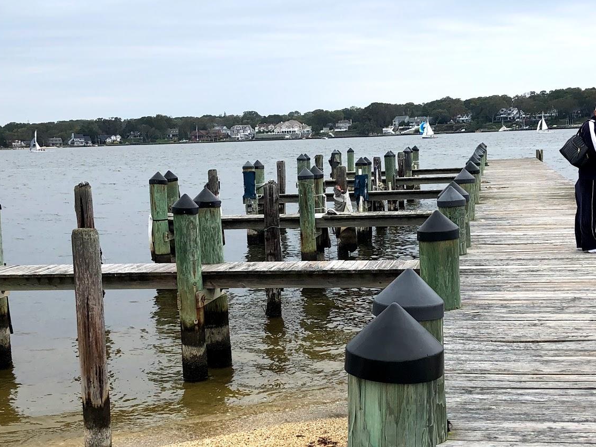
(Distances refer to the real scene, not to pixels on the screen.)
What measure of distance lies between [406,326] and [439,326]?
121 centimetres

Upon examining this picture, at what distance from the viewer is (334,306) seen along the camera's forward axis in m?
15.2

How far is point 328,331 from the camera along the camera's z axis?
43.7 ft

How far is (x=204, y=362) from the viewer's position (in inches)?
410

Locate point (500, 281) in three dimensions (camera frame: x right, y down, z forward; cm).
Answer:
(193, 56, 784)

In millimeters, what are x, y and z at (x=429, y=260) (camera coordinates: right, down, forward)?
(983, 275, 6199)

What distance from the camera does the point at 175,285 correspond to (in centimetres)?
997

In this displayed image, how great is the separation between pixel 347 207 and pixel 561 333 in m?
11.2

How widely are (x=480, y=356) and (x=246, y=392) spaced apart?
5264 mm

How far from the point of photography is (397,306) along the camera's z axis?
2928 mm

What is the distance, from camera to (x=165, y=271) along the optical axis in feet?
32.9

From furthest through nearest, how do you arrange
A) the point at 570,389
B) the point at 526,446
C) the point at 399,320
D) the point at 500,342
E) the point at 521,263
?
the point at 521,263 > the point at 500,342 > the point at 570,389 > the point at 526,446 > the point at 399,320

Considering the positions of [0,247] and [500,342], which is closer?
[500,342]

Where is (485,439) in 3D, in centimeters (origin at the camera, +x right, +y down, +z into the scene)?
(90, 104, 392)

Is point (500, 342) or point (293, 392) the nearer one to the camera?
point (500, 342)

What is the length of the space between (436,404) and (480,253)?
6.01 meters

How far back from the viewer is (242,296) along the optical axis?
16574 mm

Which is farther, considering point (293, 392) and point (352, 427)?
point (293, 392)

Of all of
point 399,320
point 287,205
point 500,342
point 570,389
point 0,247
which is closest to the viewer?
point 399,320

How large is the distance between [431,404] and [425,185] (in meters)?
30.4

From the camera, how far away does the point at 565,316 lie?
6.37 meters

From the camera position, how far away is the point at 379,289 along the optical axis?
47.2 ft

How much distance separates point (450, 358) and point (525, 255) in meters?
4.38
